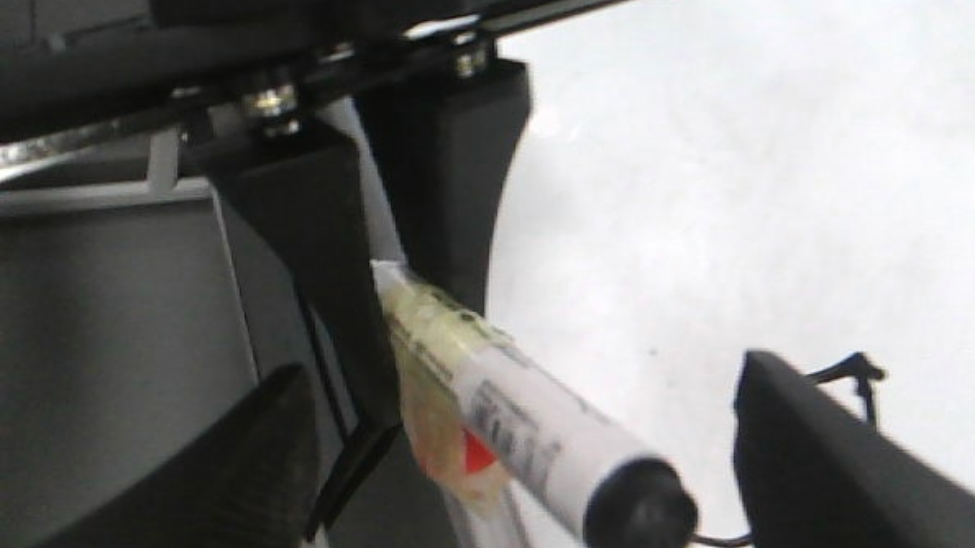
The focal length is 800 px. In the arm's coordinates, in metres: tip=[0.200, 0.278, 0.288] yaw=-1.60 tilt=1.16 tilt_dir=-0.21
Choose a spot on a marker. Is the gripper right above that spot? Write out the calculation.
Marker: pixel (614, 494)
Going straight down, the gripper lands at: (536, 417)
Gap right in the image ≈ 0.004 m
Gap up in the image ≈ -0.016 m
Image right, in the arm's axes = (cos(yaw), sin(yaw)) = (cos(-1.60), sin(-1.60)) = (-0.029, -1.000)
Image up, in the arm's axes = (-sin(yaw), cos(yaw)) = (1.000, -0.029)
Move = gap right × image right + gap up × image up = 0.004 × (-0.029, -1.000) + (-0.016) × (1.000, -0.029) = (-0.016, -0.004) m
Goal = tip + move = (0.200, 0.278) + (-0.016, -0.004) = (0.184, 0.274) m
Distance to move = √((-0.016)² + (-0.004)²) = 0.016 m
Lined up (within 0.02 m)? 0.016 < 0.02, so yes
